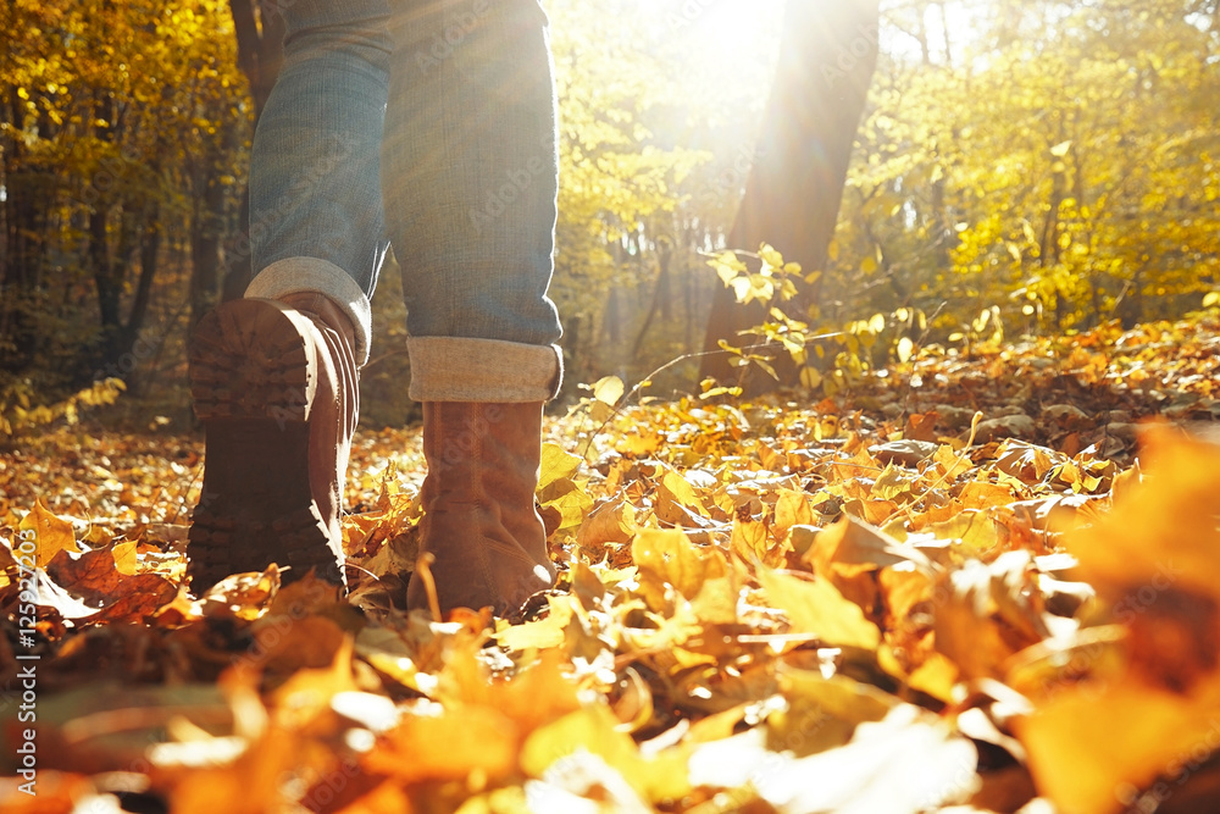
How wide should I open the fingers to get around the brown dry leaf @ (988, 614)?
68 mm
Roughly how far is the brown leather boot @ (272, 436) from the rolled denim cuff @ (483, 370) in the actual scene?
171 mm
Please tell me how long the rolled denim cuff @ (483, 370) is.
123 mm
